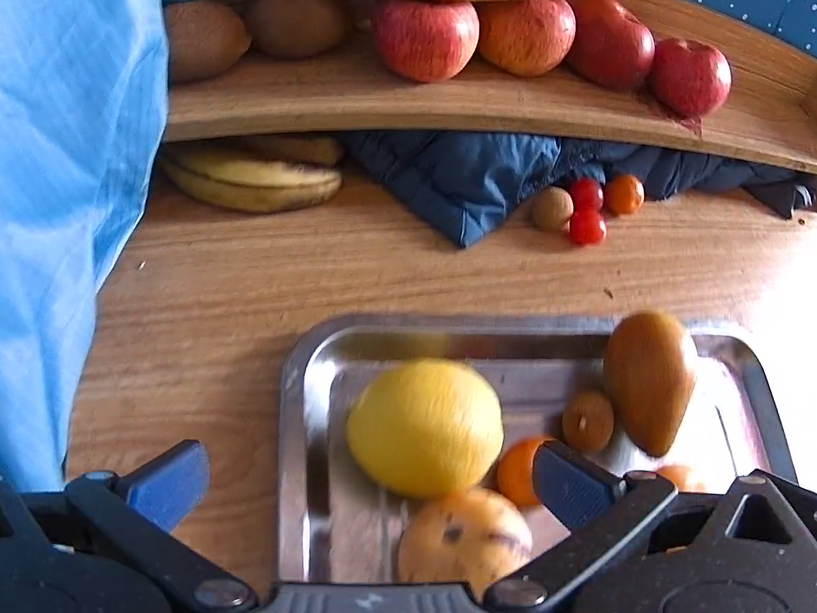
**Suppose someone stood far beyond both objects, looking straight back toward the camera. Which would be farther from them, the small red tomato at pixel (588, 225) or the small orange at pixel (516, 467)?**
the small orange

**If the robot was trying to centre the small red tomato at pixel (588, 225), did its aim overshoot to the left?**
yes

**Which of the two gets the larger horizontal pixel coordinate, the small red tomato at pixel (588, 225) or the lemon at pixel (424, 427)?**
the small red tomato

